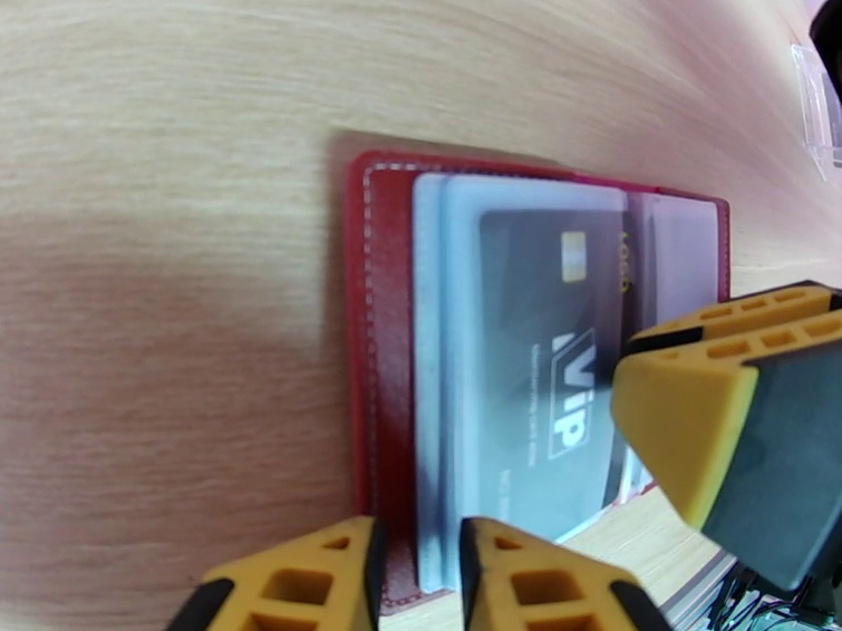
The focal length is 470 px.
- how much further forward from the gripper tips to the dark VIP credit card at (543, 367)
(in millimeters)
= 24
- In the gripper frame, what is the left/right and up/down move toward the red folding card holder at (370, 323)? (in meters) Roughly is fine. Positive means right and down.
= [-0.01, -0.04]
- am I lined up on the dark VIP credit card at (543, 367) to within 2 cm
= Nope
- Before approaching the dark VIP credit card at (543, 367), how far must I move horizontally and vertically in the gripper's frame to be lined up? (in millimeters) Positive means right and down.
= [26, -26]
